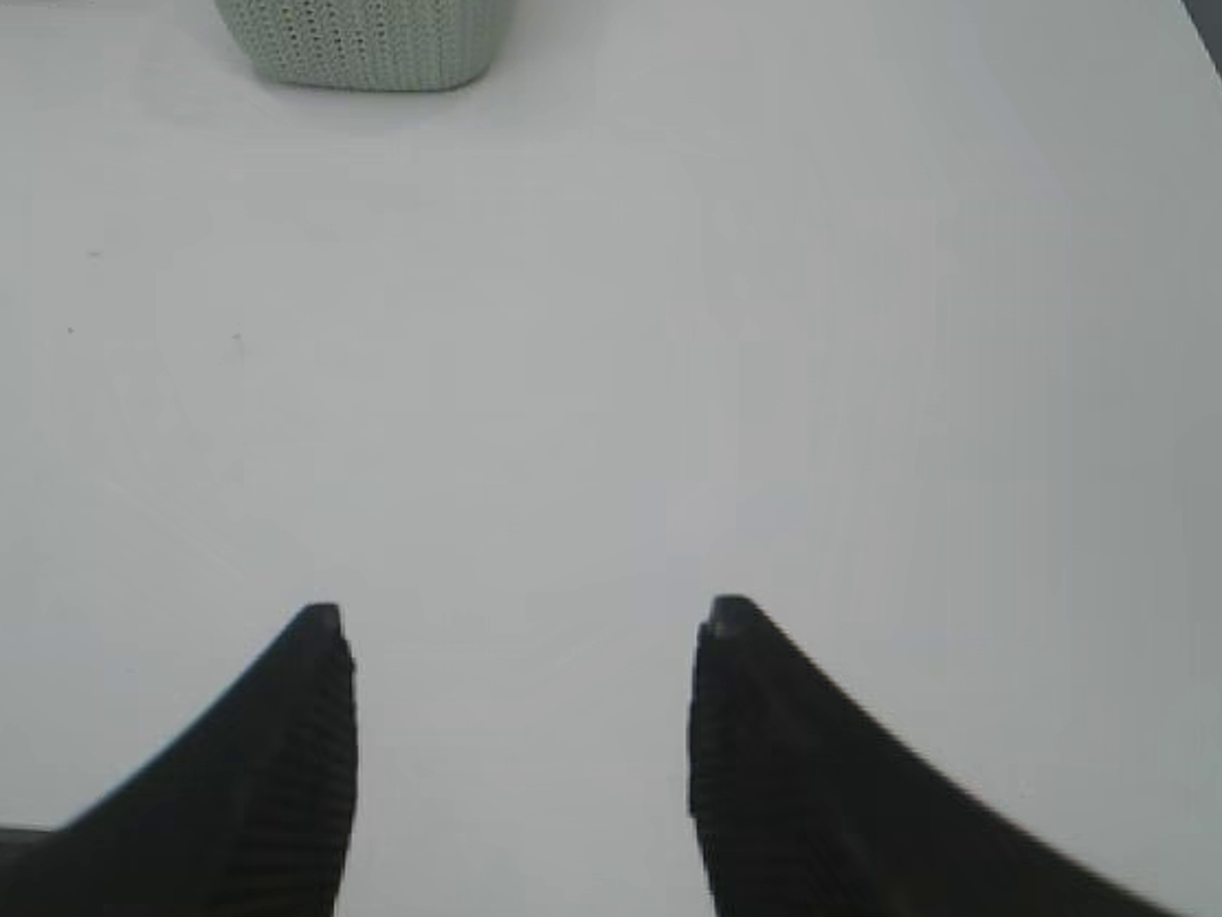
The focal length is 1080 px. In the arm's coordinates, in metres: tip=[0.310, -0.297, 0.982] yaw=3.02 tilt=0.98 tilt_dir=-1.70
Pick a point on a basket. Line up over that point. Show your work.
Basket: pixel (363, 5)
Where the gripper would land: (503, 902)
Error right in the image ~ -0.060 m
Error up in the image ~ 0.359 m
Image right, in the arm's axes = (cos(yaw), sin(yaw)) = (cos(3.02), sin(3.02)) = (-0.993, 0.121)
Image up, in the arm's axes = (-sin(yaw), cos(yaw)) = (-0.121, -0.993)
Move = error right * image right + error up * image up = -0.060 * (-0.993, 0.121) + 0.359 * (-0.121, -0.993) = (0.016, -0.364) m
New position = tip + move = (0.310, -0.297) + (0.016, -0.364) = (0.326, -0.661) m
Distance to move = sqrt(0.016**2 + (-0.364)**2) = 0.364 m
Lined up to begin with (within 0.02 m)? 0.364 >= 0.02, so no
